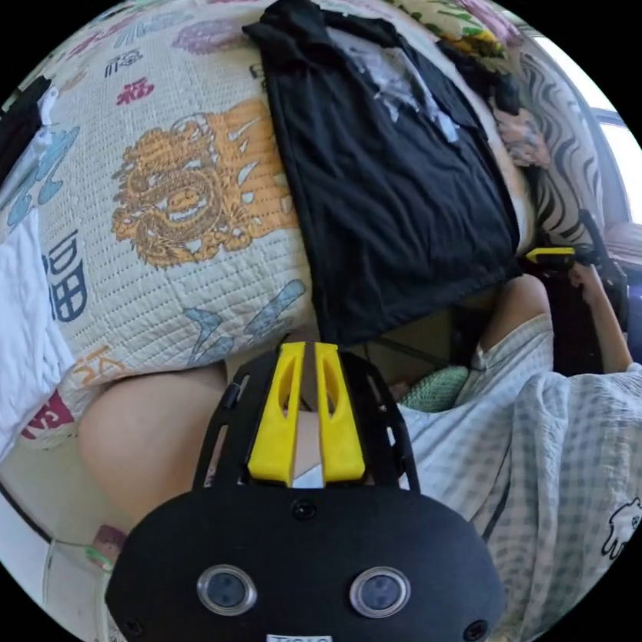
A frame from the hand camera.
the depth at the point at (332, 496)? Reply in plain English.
It's about 4.5 cm away.
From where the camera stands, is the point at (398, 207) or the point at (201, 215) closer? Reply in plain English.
the point at (201, 215)
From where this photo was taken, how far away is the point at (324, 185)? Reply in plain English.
21.9 cm or so.
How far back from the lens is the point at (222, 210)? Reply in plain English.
Looks like 19.5 cm.
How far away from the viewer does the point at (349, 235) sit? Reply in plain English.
Looks like 23.8 cm.
